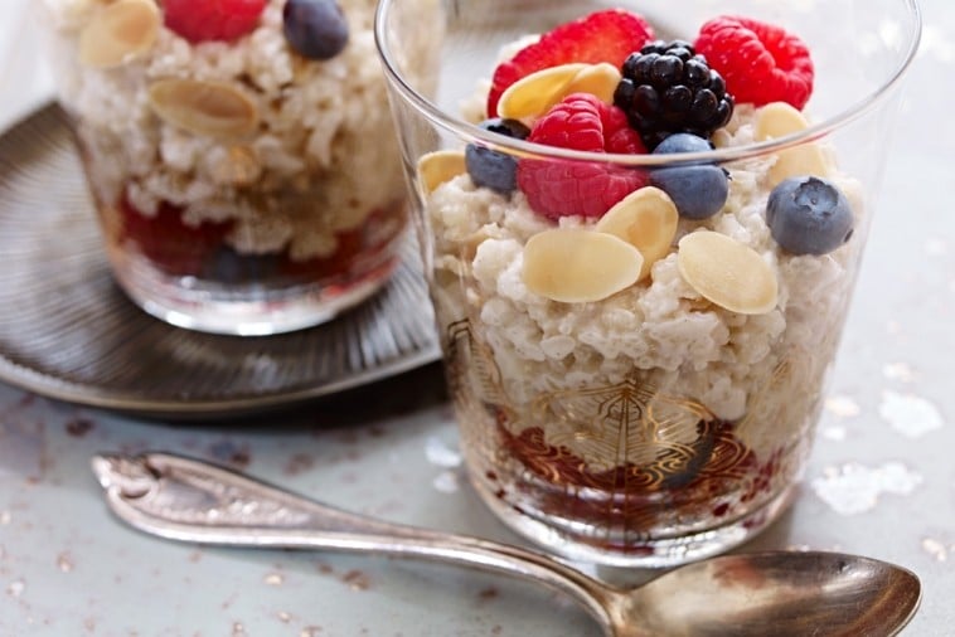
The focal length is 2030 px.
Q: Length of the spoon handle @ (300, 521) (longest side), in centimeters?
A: 9.3
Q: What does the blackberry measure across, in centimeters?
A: 1.8
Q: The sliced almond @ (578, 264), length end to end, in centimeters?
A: 1.8
